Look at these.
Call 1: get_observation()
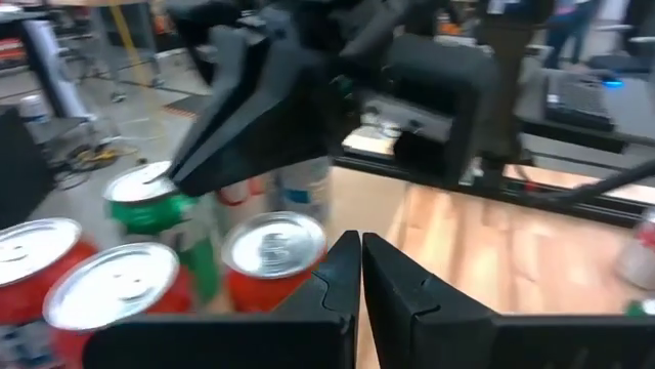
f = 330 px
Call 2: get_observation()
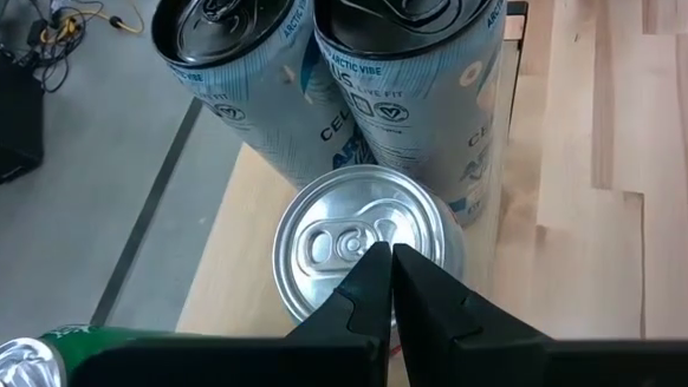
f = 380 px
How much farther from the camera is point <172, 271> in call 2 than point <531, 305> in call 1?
100.1 centimeters.
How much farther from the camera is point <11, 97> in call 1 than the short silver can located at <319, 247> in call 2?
257.5 centimeters.
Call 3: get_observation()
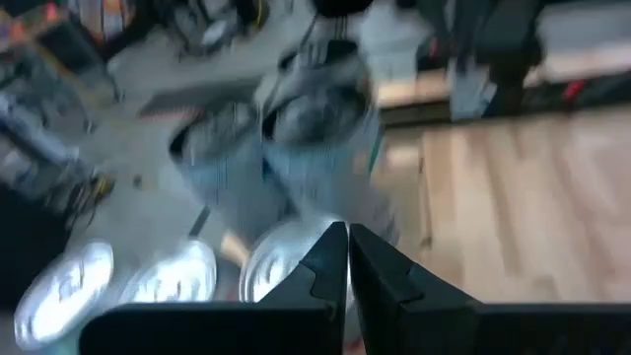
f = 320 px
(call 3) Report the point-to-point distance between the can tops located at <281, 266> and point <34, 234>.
246.4 centimeters.
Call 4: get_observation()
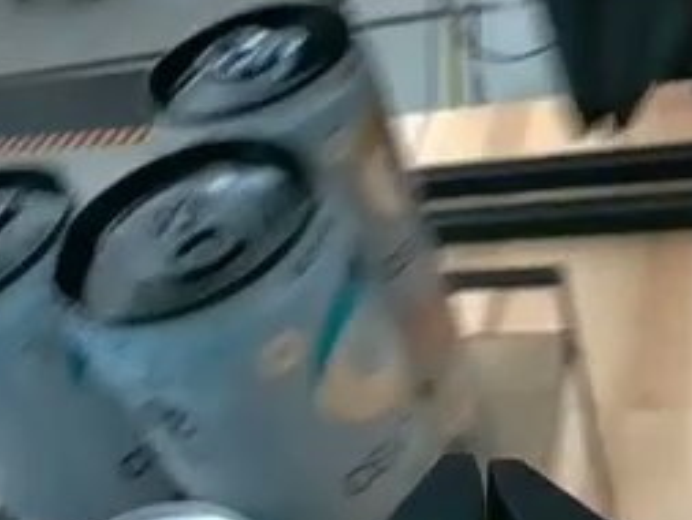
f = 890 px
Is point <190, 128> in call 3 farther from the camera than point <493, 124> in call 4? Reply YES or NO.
NO.
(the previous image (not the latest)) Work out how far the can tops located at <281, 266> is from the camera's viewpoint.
13.7 centimeters.
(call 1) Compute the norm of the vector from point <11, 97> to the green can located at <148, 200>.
360.0 centimeters.
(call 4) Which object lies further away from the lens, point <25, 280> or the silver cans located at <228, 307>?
Point <25, 280>.
